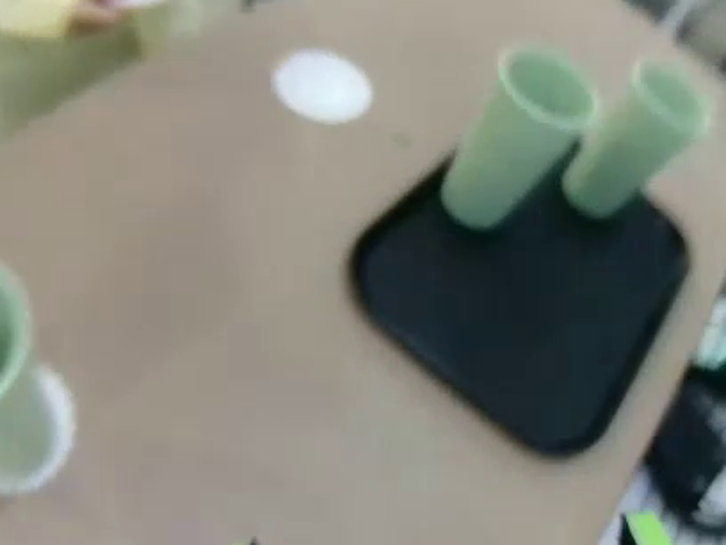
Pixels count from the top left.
Prompt: The point at (x=584, y=544) — depth in centimetres? A rough figure will do. Number only.
Response: 46

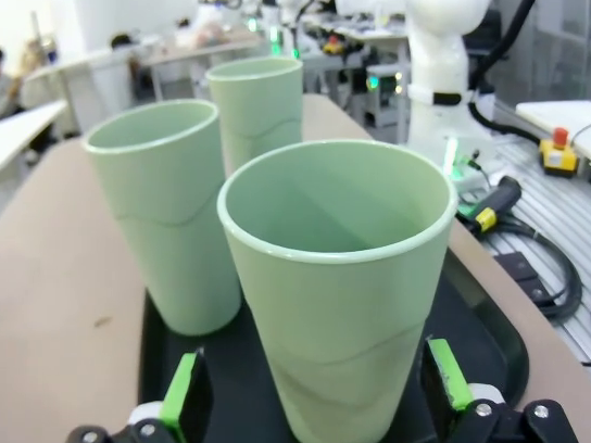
Prompt: The point at (x=191, y=175) — depth in centimetres? A rough figure will do. Number only.
Response: 22

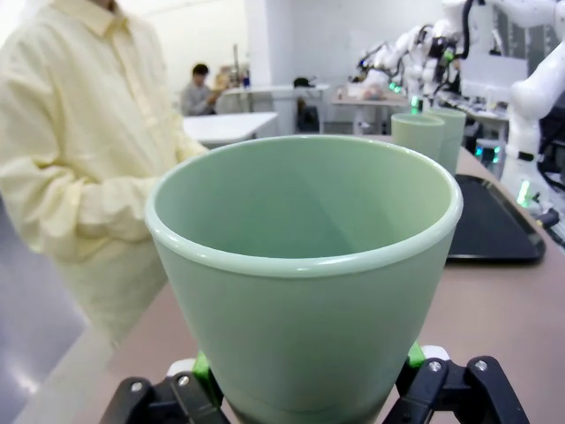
Prompt: The point at (x=453, y=389) — depth in centimetres? A rough figure will do. Number only.
Response: 8

